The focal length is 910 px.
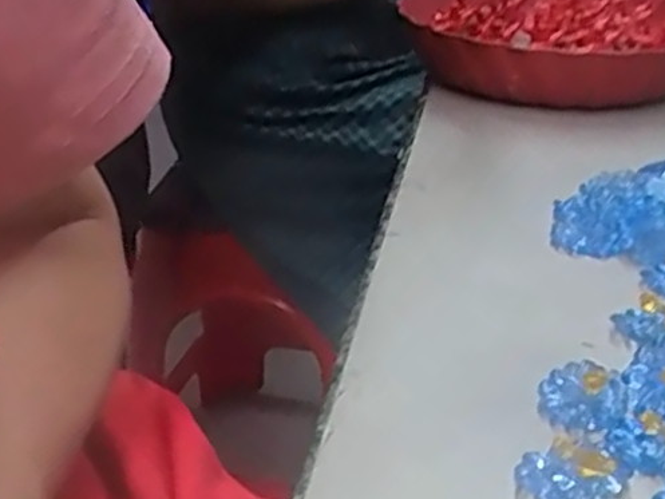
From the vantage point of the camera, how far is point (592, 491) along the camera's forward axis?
288 millimetres

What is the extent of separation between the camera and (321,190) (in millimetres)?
941

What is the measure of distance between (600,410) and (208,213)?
0.747 m

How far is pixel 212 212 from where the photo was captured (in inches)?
40.35

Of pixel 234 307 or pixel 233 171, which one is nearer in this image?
pixel 233 171

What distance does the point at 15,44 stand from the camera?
0.839ft

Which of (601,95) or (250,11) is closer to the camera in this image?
(601,95)

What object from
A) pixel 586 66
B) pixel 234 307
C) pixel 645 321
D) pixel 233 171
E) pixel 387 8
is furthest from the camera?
pixel 234 307

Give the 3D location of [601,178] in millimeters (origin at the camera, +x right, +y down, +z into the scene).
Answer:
(151, -40, 508)

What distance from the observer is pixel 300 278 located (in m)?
0.999

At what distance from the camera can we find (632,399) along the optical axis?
1.095ft

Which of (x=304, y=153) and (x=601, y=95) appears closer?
(x=601, y=95)

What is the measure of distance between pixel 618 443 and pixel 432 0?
0.509m

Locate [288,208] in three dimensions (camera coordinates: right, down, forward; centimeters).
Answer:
(-4.7, -4.4, 97.3)

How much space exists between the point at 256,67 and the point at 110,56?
25.36 inches

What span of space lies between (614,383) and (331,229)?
632 millimetres

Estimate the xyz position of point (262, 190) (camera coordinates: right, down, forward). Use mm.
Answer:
(-74, -63, 977)

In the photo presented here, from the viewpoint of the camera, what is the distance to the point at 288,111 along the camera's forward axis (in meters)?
0.924

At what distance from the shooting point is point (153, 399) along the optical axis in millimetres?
422

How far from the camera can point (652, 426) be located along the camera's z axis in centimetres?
31.2

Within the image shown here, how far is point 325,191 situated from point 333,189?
0.035 ft

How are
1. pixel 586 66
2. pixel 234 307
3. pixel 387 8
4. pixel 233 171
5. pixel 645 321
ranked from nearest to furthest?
pixel 645 321 → pixel 586 66 → pixel 387 8 → pixel 233 171 → pixel 234 307

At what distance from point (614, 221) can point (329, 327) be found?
0.582 meters
